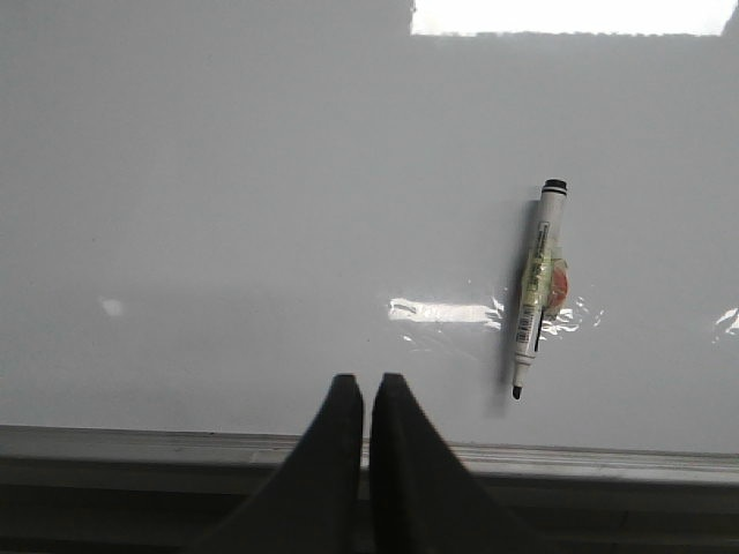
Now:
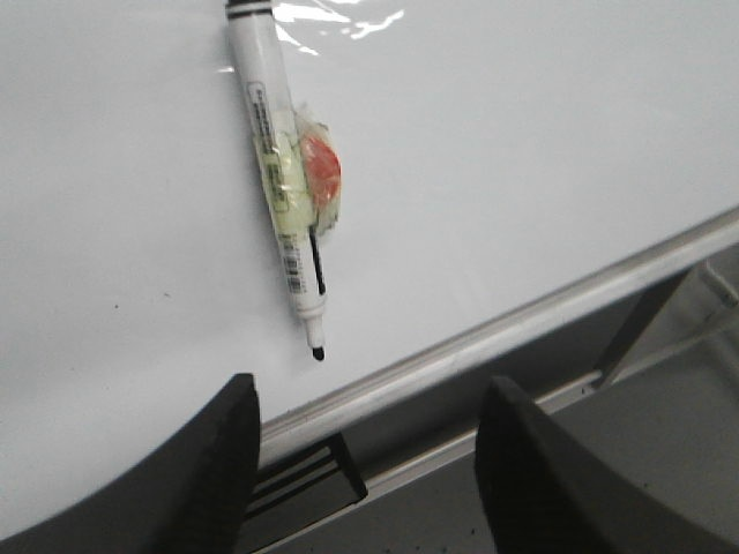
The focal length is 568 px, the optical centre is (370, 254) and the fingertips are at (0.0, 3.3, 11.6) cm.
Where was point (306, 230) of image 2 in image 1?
[540, 307]
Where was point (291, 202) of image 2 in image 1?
[539, 286]
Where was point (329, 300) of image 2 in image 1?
[536, 365]
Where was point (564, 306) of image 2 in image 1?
[697, 467]
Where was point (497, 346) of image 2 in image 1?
[637, 473]
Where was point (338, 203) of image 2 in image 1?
[561, 308]
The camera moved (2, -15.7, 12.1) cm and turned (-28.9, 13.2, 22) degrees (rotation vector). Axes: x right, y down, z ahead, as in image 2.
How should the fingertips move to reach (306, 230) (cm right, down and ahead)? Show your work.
Match in image 1: (540, 307)
Lens distortion: small
Corrected for the turn = (540, 307) rotated by (28.9, -13.2, -22) degrees = (365, -33)
Disparity in y = -33 - 230 = -263 px
Pixels from centre = -33 - 254 = -287 px
Depth = (focal length × move down - pixels from centre × move ahead) / disparity = (568 × (-15.7) - (-287) × 12.1) / (-263) = (-8917.6 - (-3472.7)) / (-263) = -5444.9 / (-263) = 20.7 cm
Right of the camera = (x - centre x) × depth / focal length = (306 - 370) × 20.7 / 568 = -2.3 cm
Down from the camera = (y - centre y) × depth / focal length = (230 - 254) × 20.7 / 568 = -0.9 cm
Offset = (right, down, depth) - fingertips = (-2.3, -0.9, 20.7) - (0.0, 3.3, 11.6) = (-2.3, -4.2, 9.1) cm
Between the fingers? no
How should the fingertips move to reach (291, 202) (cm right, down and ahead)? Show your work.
Match in image 1: (539, 286)
Lens distortion: small
Corrected for the turn = (539, 286) rotated by (28.9, -13.2, -22) degrees = (357, -57)
Disparity in y = -57 - 202 = -259 px
Pixels from centre = -57 - 254 = -311 px
Depth = (focal length × move down - pixels from centre × move ahead) / disparity = (568 × (-15.7) - (-311) × 12.1) / (-259) = (-8917.6 - (-3763.1)) / (-259) = -5154.5 / (-259) = 19.9 cm
Right of the camera = (x - centre x) × depth / focal length = (291 - 370) × 19.9 / 568 = -2.8 cm
Down from the camera = (y - centre y) × depth / focal length = (202 - 254) × 19.9 / 568 = -1.8 cm
Offset = (right, down, depth) - fingertips = (-2.8, -1.8, 19.9) - (0.0, 3.3, 11.6) = (-2.8, -5.1, 8.3) cm
Between the fingers? no
